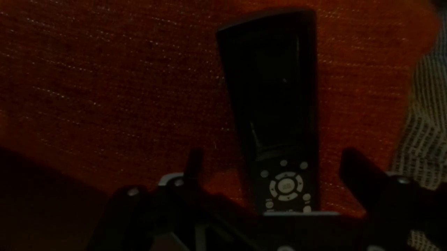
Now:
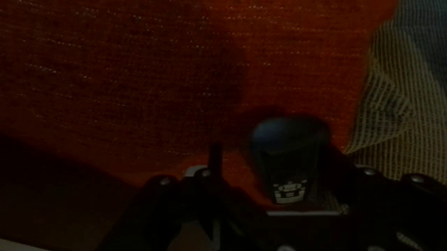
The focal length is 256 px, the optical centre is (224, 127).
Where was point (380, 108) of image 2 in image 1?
[421, 154]
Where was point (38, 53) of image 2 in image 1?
[47, 76]
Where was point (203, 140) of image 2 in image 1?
[217, 178]
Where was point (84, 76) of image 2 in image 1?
[94, 102]
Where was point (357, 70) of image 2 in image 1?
[396, 111]
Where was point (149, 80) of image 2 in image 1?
[163, 111]
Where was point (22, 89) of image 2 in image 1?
[28, 113]
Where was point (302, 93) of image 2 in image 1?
[332, 134]
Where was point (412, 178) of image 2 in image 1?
on the gripper
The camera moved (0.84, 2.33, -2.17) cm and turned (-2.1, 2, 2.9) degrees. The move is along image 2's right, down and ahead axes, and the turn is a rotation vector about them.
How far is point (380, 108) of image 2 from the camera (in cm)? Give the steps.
In image 1: (421, 154)
Lens distortion: small
Corrected for the turn = (421, 154) rotated by (2.1, -2, -2.9) degrees = (408, 134)
Parallax in x = 408 − 380 = 28 px
Pixels from centre = 408 − 224 = 184 px
Depth = (focal length × move right − pixels from centre × move ahead) / parallax = (256 × 0.84 − 184 × (-2.17)) / 28 = (215.04 − (-399.28)) / 28 = 614.32 / 28 = 21.9 cm
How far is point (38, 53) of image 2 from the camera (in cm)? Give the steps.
In image 1: (47, 76)
Lens distortion: small
Corrected for the turn = (47, 76) rotated by (2.1, -2, -2.9) degrees = (29, 74)
Parallax in y = 74 − 53 = 21 px
Pixels from centre = 74 − 127 = -53 px
Depth = (focal length × move down − pixels from centre × move ahead) / parallax = (256 × 2.33 − (-53) × (-2.17)) / 21 = (596.48 − 115.01) / 21 = 481.47 / 21 = 22.9 cm
